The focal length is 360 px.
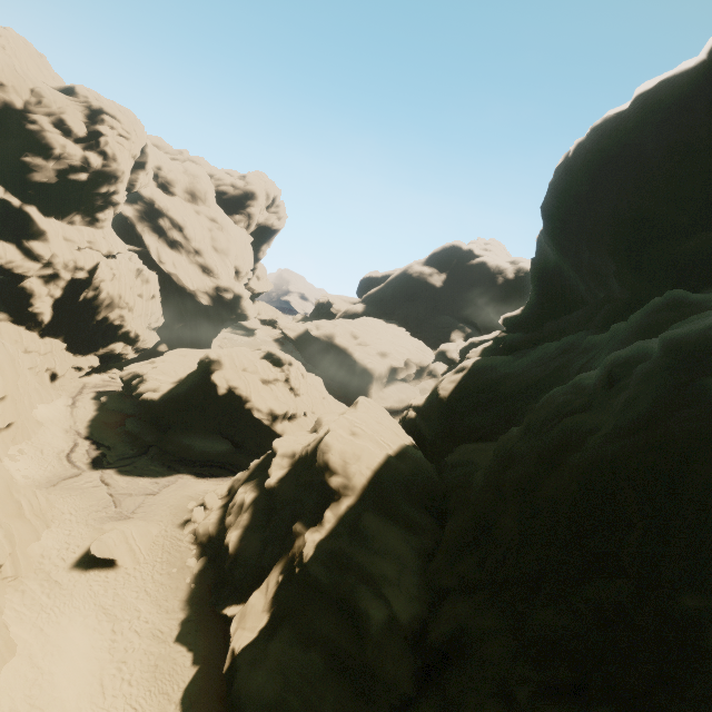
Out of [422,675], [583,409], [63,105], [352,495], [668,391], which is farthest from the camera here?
[63,105]

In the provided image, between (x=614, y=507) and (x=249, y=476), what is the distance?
2726 centimetres

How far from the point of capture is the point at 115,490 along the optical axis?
30.3m

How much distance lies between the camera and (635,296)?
1123 inches

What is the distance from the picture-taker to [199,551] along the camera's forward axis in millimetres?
25656

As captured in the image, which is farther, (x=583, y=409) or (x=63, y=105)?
(x=63, y=105)

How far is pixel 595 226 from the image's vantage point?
103 ft

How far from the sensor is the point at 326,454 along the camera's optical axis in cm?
2523

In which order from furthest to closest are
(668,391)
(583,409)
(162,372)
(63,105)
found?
(63,105) > (162,372) > (583,409) > (668,391)

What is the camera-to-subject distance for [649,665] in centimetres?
1039

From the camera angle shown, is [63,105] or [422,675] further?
[63,105]

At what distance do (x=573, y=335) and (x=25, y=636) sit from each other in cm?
4131

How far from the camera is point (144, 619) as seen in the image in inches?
825

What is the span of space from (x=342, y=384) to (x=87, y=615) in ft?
183

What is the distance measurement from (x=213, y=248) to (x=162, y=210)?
38.0 ft

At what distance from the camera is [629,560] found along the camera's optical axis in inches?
416

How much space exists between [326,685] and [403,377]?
60.6 m

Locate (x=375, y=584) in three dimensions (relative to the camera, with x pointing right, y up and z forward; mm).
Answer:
(1021, -11991, 18672)

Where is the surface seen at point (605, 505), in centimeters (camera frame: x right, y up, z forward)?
(794, -476, 1132)

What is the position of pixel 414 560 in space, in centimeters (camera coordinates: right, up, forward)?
(336, -1173, 2045)

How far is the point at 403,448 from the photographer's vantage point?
88.4ft

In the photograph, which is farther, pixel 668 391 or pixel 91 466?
pixel 91 466

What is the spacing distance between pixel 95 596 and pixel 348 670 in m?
16.1
